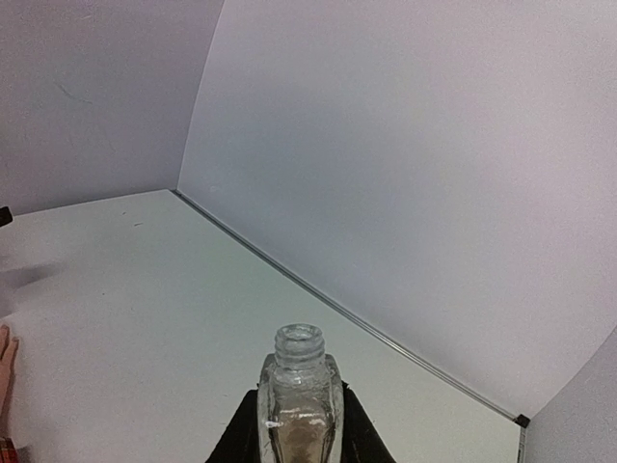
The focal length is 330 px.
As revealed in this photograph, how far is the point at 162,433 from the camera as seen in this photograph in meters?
0.339

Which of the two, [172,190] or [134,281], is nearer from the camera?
[134,281]

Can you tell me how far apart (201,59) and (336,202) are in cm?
57.7

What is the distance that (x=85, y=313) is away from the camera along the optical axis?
0.452 metres

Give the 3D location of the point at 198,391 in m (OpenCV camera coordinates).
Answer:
(-0.146, 0.223, 0.417)

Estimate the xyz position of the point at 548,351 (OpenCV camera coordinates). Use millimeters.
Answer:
(479, 232, 495)

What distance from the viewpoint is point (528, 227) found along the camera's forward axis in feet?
1.624

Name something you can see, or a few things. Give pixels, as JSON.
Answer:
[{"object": "small clear bottle", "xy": [300, 381]}]

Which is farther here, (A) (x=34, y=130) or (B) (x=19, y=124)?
(A) (x=34, y=130)

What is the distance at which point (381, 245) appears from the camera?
664mm

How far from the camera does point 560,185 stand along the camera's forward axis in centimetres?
44.9

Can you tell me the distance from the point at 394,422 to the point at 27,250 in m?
0.748

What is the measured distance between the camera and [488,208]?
53.3 centimetres

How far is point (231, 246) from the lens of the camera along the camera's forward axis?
785 millimetres

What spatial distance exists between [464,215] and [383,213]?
162mm

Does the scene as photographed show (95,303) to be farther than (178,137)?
No

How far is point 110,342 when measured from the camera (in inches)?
16.82

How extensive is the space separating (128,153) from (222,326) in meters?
0.561
